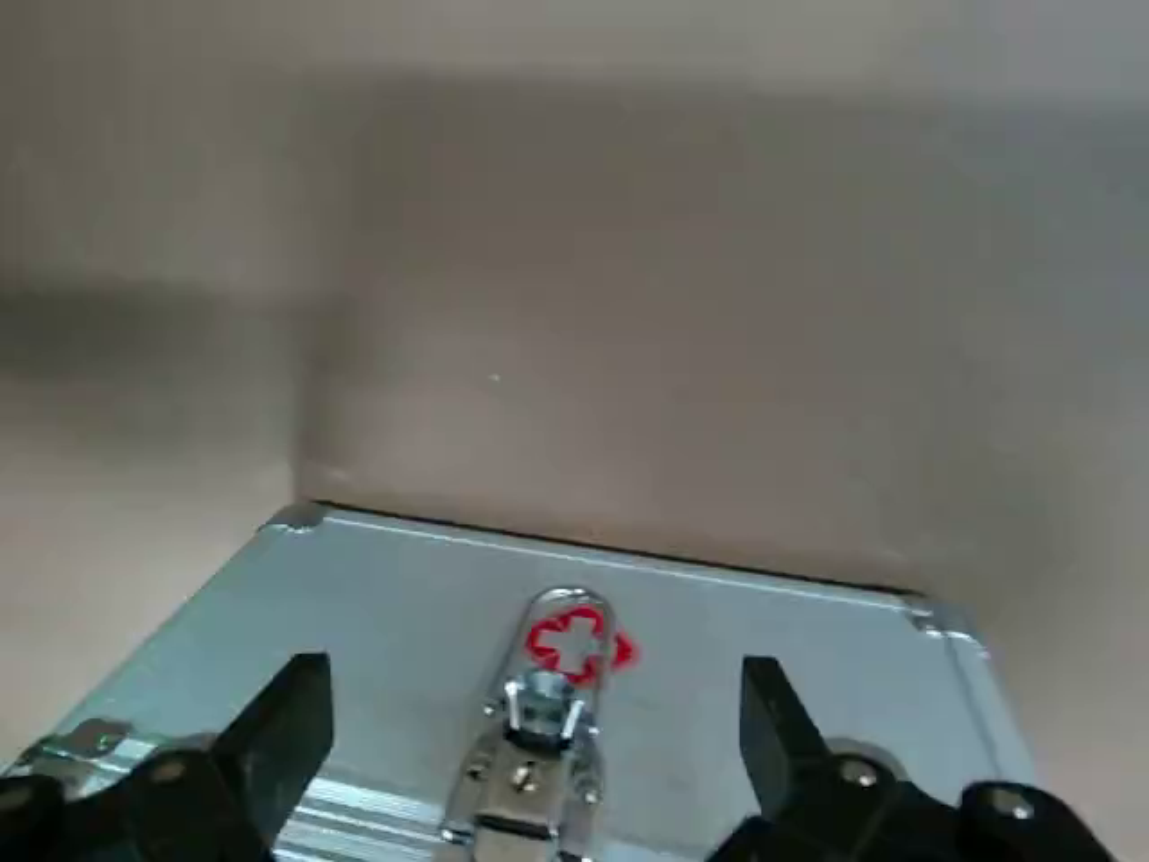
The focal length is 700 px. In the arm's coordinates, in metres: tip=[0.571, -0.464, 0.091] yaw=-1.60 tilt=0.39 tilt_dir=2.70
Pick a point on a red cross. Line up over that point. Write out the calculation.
Red cross: pixel (573, 647)
Going straight down, the gripper lands at: (603, 462)
Error right in the picture ≈ 0.001 m
Error up in the picture ≈ -0.024 m
Picture right, in the arm's axes = (cos(yaw), sin(yaw)) = (cos(-1.60), sin(-1.60)) = (-0.029, -1.000)
Picture up, in the arm's axes = (-sin(yaw), cos(yaw)) = (1.000, -0.029)
Move = error right * picture right + error up * picture up = 0.001 * (-0.029, -1.000) + (-0.024) * (1.000, -0.029) = (-0.024, 0.000) m
Target = tip + move = (0.571, -0.464) + (-0.024, 0.000) = (0.547, -0.464) m
Distance to move = sqrt((-0.024)^2 + 0.000^2) = 0.024 m
Lined up already (within 0.02 m)? 0.024 >= 0.02, so no
